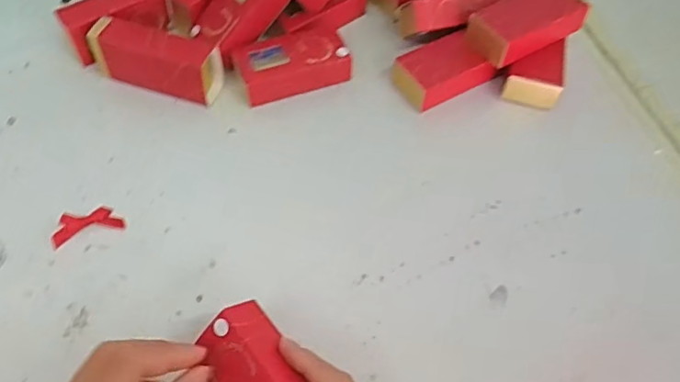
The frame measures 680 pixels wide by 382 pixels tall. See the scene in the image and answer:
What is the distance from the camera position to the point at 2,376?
0.389 metres

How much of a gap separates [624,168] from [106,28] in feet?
1.597

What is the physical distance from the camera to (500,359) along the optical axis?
415mm

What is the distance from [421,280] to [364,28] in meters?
0.291

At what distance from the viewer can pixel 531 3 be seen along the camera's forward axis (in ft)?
1.751

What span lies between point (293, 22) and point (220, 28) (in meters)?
0.073

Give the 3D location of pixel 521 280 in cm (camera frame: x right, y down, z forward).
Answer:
(14.4, 7.1, 44.6)

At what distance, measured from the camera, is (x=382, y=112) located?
535mm

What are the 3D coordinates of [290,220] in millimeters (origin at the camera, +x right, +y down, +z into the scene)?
(-41, 25, 467)

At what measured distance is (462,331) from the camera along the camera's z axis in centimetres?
42.2

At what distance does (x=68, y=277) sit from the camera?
431mm

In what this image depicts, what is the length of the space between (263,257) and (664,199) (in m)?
0.348

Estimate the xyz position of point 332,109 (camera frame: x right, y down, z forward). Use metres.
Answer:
(-0.008, -0.078, 0.540)

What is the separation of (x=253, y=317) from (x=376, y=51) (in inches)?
12.93

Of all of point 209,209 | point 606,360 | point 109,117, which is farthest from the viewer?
point 109,117

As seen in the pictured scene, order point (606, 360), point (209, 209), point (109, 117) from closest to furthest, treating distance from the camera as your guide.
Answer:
1. point (606, 360)
2. point (209, 209)
3. point (109, 117)

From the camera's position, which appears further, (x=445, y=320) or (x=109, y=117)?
(x=109, y=117)

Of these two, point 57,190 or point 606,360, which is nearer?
point 606,360

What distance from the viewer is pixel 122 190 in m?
0.477

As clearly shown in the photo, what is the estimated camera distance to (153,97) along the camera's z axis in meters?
0.534

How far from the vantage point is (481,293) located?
1.437 feet

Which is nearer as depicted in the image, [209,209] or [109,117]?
[209,209]

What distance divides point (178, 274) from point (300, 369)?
15.5 centimetres
